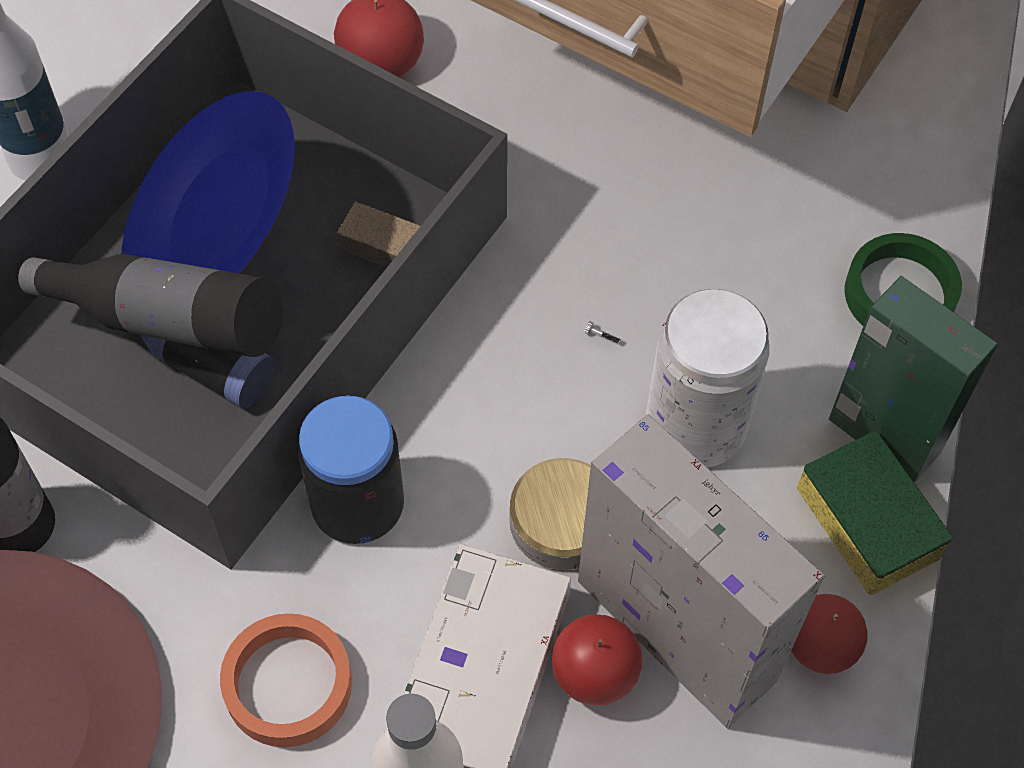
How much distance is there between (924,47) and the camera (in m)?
1.56

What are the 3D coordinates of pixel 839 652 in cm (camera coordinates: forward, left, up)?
(122.3, -24.2, -19.8)

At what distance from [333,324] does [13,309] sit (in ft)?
0.88

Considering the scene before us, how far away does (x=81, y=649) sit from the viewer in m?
1.26

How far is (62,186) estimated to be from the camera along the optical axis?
1.37 meters

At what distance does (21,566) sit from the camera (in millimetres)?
1285

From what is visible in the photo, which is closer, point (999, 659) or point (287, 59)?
point (999, 659)

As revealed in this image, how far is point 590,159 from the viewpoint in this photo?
1.50 m

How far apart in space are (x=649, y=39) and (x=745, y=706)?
0.51m

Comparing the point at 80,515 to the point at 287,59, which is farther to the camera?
the point at 287,59

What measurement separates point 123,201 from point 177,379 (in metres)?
0.19

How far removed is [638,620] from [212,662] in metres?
0.33

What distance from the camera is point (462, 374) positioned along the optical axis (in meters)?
1.39

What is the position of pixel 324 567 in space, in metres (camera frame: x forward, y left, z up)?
(1.303, 0.148, -0.144)

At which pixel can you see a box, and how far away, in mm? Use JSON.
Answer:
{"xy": [911, 375], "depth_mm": 1237}

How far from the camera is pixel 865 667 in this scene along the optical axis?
1267 millimetres

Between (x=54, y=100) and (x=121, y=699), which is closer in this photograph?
(x=121, y=699)

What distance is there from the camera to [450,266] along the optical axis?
55.11 inches
